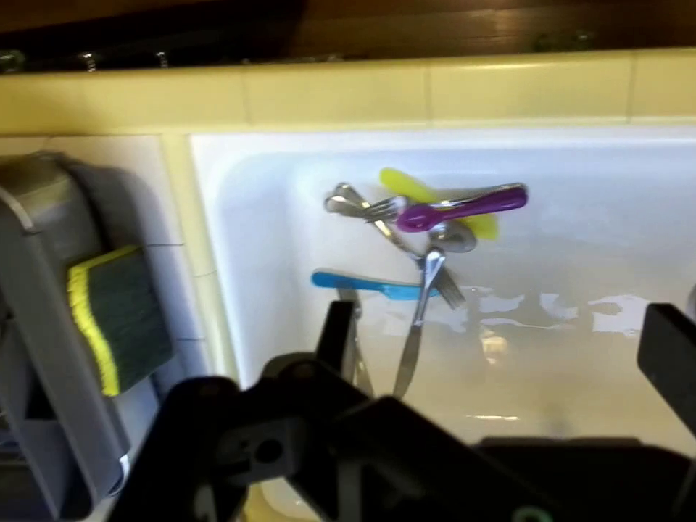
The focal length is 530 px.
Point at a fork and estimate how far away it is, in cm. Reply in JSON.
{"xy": [449, 288], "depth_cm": 68.7}
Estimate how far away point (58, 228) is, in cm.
43.5
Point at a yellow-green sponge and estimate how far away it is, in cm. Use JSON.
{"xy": [119, 319], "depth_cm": 46.9}
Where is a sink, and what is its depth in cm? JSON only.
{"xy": [578, 240], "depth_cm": 63.7}
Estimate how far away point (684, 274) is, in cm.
63.4
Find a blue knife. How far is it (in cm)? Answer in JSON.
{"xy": [368, 283], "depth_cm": 70.2}
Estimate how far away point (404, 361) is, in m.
0.742
